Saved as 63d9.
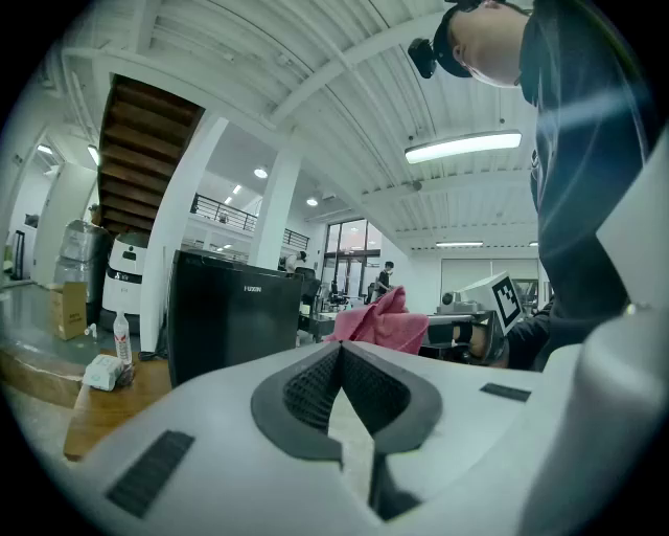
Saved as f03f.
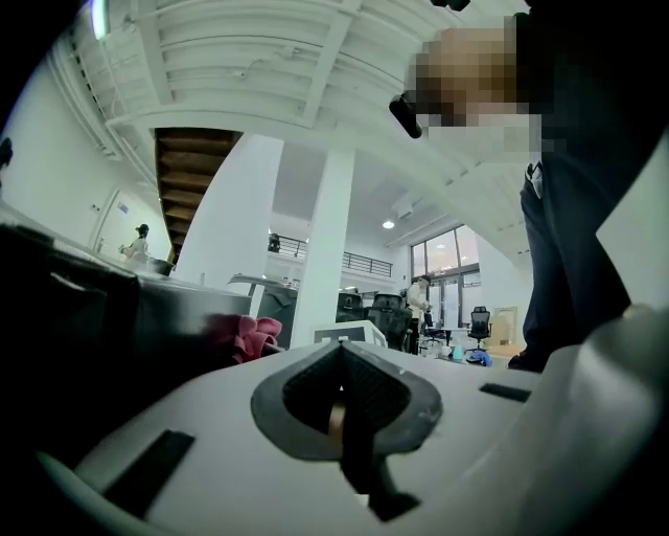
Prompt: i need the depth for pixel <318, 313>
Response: 2.8ft.

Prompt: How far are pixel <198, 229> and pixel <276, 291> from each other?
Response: 2.5ft.

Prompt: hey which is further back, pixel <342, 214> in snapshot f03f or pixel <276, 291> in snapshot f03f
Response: Pixel <276, 291> in snapshot f03f.

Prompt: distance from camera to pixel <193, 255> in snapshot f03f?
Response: 3.0ft.

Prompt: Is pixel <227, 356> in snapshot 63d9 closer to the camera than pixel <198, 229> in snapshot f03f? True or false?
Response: True.

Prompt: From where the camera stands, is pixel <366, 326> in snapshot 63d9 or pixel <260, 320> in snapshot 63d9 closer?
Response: Pixel <366, 326> in snapshot 63d9.

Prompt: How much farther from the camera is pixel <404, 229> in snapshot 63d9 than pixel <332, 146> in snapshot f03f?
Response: 9.6ft.

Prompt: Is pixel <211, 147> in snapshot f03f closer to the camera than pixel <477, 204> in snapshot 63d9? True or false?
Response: True.

